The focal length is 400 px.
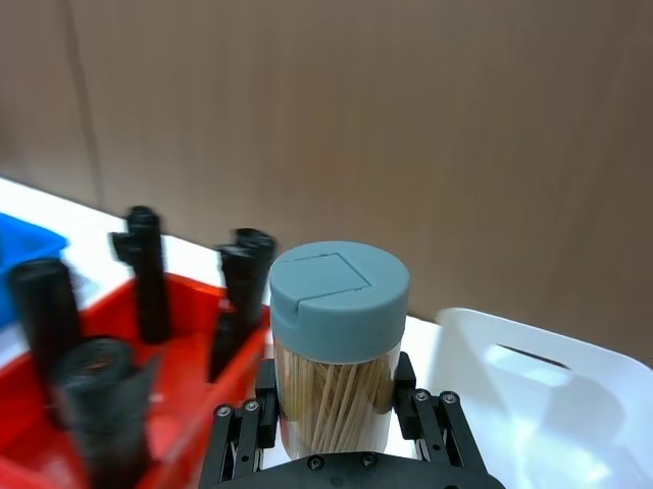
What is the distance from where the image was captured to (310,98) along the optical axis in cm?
48.8

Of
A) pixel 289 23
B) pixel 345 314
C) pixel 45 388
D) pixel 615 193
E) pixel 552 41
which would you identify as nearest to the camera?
pixel 345 314

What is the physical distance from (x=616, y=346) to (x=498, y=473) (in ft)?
0.75

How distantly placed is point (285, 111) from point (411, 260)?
0.25 meters

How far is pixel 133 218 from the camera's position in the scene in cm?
40.3

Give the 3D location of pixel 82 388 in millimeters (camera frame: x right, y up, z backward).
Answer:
(-132, -78, -216)

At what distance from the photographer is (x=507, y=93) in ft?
1.33

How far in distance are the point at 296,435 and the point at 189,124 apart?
0.53 meters

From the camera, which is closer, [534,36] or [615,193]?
[534,36]

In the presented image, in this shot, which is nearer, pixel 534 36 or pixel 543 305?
pixel 534 36

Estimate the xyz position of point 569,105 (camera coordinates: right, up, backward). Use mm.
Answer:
(239, 136, -388)

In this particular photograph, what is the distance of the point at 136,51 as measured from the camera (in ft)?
1.83

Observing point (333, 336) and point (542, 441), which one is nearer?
point (333, 336)

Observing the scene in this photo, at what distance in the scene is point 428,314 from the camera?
0.56 metres

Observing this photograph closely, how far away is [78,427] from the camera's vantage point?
229mm

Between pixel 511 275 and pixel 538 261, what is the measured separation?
0.115 feet

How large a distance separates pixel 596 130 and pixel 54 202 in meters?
0.84

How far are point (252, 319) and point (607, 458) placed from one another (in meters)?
0.36

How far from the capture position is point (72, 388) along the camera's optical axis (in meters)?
0.22

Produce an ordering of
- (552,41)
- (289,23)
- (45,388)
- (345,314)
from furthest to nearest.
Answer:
(289,23) > (552,41) > (45,388) > (345,314)

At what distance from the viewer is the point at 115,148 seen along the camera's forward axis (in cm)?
65.0

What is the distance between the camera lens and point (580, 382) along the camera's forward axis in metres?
0.38

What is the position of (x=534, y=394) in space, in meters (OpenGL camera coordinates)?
(0.216, -0.155, -0.411)
